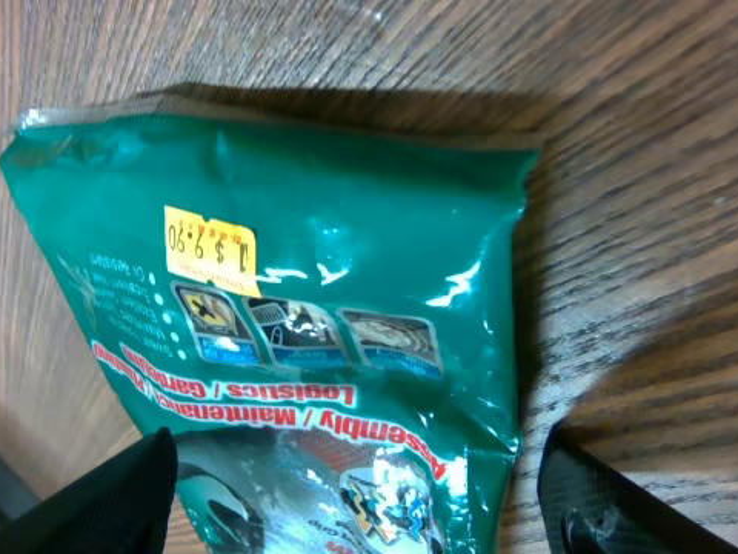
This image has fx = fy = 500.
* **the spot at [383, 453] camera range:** 10.0 cm
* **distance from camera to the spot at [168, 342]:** 10.4 cm
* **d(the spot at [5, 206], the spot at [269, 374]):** 13.6 cm
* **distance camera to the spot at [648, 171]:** 6.3 cm
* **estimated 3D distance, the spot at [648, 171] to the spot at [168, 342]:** 9.2 cm
